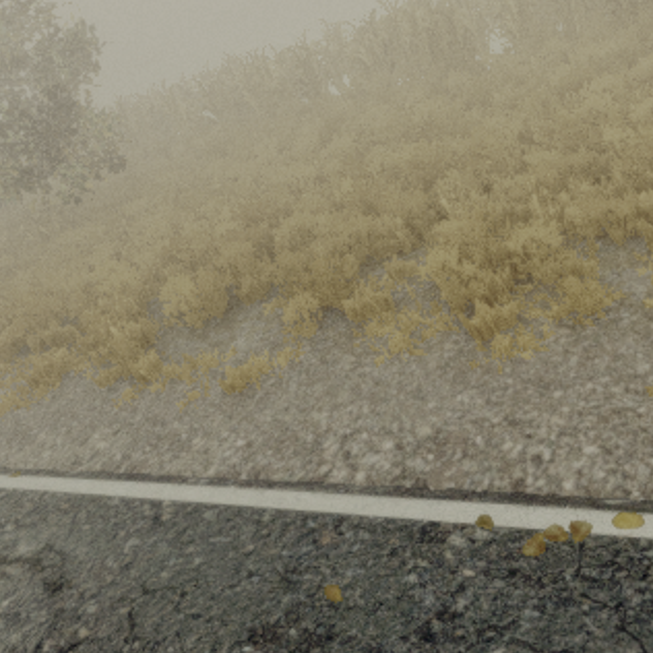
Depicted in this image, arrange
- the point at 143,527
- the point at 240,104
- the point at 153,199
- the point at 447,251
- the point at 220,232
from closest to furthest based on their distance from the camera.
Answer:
the point at 143,527 < the point at 447,251 < the point at 220,232 < the point at 153,199 < the point at 240,104

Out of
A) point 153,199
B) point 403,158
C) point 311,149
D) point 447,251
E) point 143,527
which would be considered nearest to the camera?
point 143,527

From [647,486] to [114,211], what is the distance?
13502mm

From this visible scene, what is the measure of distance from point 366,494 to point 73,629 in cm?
217

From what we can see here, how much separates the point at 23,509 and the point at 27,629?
5.33 ft

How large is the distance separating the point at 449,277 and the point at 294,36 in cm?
3479

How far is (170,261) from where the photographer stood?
35.3 feet

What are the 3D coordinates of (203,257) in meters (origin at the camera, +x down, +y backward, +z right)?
(-1.13, -10.27, -1.91)

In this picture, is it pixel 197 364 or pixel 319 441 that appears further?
pixel 197 364

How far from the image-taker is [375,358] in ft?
20.7

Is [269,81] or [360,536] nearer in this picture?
[360,536]

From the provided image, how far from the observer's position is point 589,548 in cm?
373

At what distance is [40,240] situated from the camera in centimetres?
1591

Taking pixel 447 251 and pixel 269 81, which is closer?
pixel 447 251

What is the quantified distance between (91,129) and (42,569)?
12.6 meters

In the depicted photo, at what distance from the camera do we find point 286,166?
12.9 metres

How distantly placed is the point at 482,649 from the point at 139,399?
5.07m

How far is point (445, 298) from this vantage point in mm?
6062

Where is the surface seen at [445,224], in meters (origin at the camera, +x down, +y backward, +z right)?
(-1.13, -6.96, 1.27)

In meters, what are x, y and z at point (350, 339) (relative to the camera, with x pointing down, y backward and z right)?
(0.09, -6.75, 0.24)

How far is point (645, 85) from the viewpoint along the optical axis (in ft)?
28.7

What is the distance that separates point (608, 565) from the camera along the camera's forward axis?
3.61 meters

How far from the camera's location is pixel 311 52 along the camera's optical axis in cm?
1633
